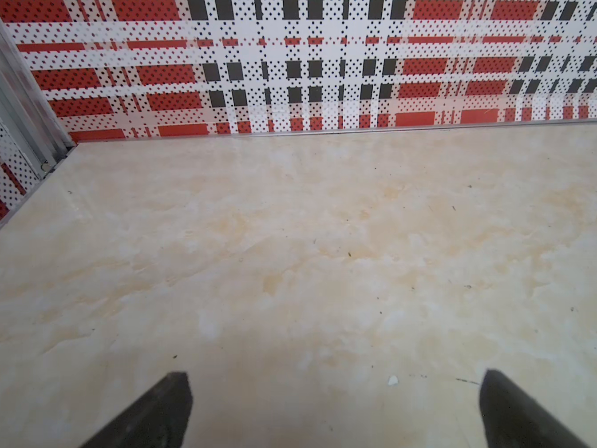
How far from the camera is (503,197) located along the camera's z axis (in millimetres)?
309

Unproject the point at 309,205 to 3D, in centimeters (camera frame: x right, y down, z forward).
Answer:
(1.3, -1.9, 31.7)

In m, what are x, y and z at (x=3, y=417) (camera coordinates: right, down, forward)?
(-0.168, 0.104, 0.197)

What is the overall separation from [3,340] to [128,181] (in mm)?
177

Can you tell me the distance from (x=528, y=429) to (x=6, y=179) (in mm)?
543

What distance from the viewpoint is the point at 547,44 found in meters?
0.413

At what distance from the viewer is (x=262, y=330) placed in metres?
0.222

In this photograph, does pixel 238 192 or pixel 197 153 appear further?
pixel 197 153

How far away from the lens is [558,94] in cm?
46.2

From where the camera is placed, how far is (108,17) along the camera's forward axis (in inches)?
14.94

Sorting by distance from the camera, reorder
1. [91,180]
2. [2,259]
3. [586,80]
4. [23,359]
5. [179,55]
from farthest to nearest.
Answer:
[586,80], [179,55], [91,180], [2,259], [23,359]

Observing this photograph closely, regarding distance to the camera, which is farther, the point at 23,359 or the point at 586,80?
the point at 586,80

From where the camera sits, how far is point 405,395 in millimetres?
183

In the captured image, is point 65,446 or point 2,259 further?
point 2,259

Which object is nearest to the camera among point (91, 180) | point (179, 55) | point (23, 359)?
point (23, 359)

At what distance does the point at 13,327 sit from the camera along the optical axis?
24.0 centimetres

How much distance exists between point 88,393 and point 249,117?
14.37 inches

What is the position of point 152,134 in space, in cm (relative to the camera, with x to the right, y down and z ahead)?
(-21.3, -12.5, 47.2)

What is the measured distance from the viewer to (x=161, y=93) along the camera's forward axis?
1.430 ft

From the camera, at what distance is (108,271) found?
0.889ft

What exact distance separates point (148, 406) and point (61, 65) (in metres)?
0.468

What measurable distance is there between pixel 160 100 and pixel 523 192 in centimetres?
48.2

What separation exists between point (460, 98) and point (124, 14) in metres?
0.480
